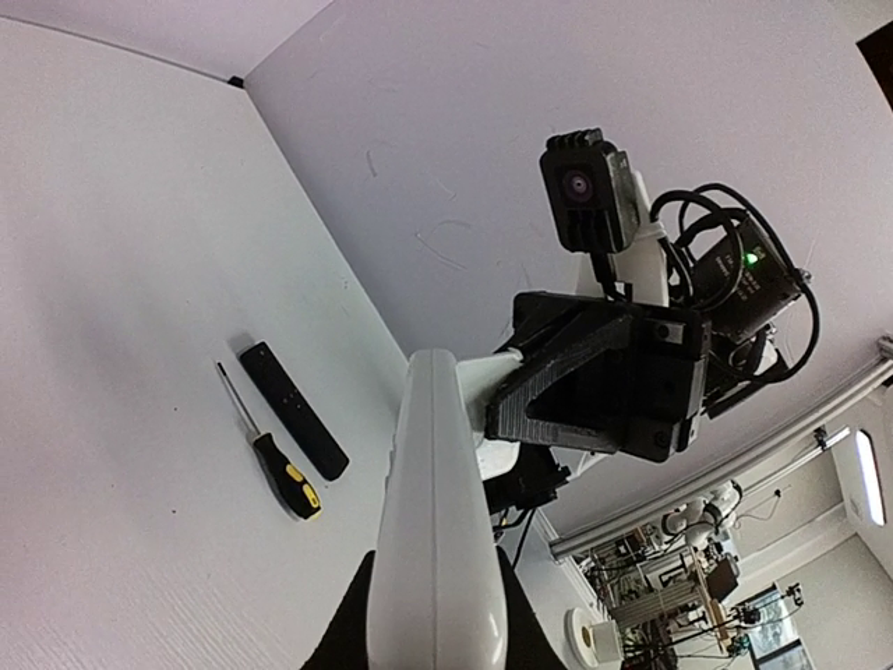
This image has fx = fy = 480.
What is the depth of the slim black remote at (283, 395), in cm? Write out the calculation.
Actual size ≈ 15.0 cm
Edges: (250, 349), (340, 475)
Size in pixels = √((340 - 250)² + (475 - 349)²) = 155 px
Distance from the camera = focal length · actual size / size in pixels = 480 · 15.0 / 155 = 46.5 cm
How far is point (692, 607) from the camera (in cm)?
243.2
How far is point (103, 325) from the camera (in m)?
0.30
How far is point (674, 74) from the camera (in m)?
0.60
